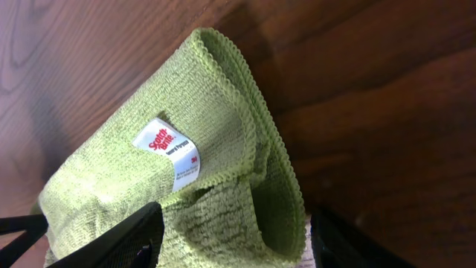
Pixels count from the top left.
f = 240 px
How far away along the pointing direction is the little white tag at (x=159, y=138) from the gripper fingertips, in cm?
About 3.2 cm
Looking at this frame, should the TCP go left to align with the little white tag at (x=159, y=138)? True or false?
True
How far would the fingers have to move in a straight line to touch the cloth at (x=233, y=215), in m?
About 0.014 m
